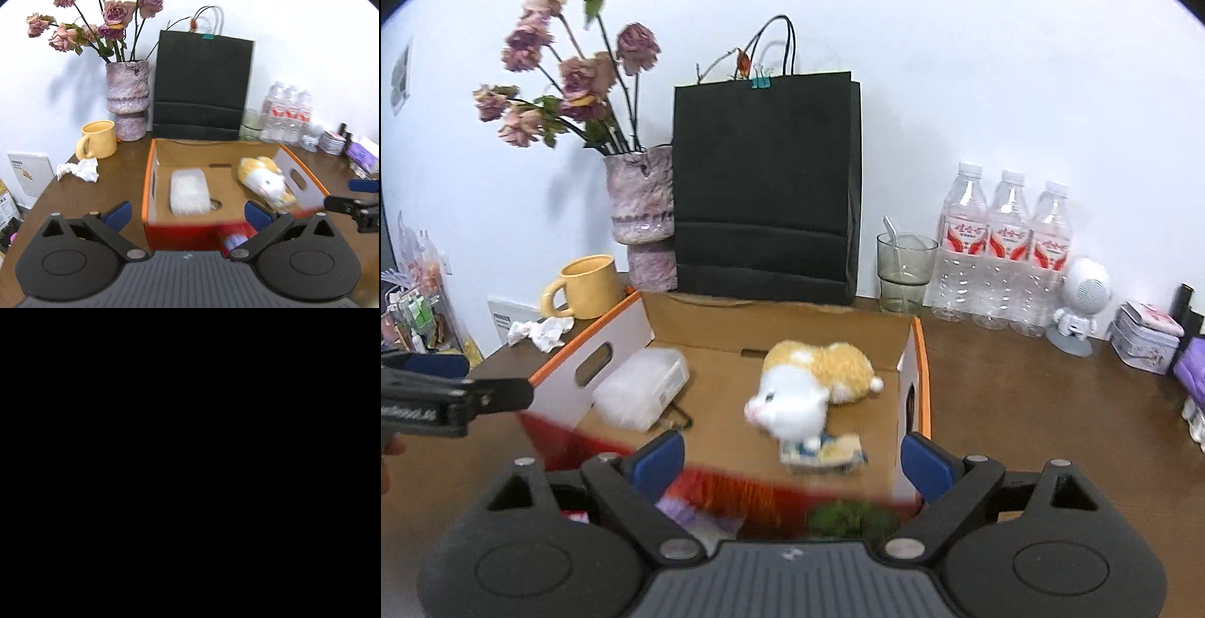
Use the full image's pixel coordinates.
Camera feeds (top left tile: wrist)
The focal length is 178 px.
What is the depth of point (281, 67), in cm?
49.8
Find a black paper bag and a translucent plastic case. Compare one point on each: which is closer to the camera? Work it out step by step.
Black paper bag: pixel (201, 89), depth ~ 44.7 cm
Translucent plastic case: pixel (189, 192), depth ~ 28.5 cm
Depths: 28.5 < 44.7
Answer: translucent plastic case
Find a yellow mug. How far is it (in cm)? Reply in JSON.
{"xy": [99, 139], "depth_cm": 40.4}
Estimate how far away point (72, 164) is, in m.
0.36
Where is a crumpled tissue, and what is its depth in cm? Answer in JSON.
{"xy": [80, 169], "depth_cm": 36.0}
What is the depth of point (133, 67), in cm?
40.0
